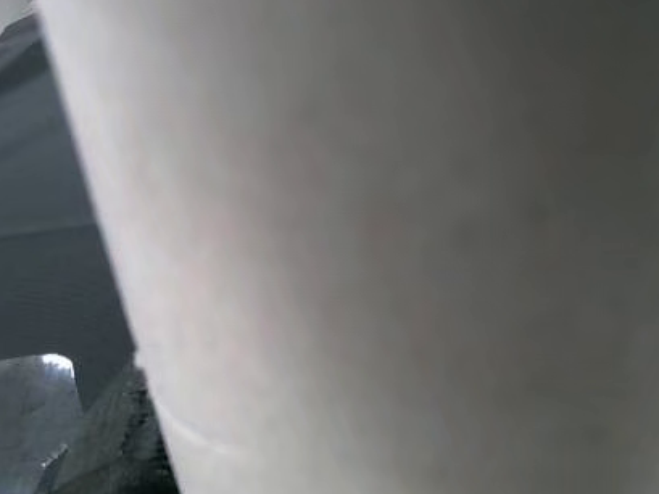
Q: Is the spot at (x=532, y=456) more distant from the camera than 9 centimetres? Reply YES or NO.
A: NO
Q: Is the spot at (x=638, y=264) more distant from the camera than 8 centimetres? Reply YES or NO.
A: NO
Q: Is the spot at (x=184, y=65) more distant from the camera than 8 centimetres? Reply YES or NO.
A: NO
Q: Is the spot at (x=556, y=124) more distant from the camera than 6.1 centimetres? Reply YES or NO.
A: NO
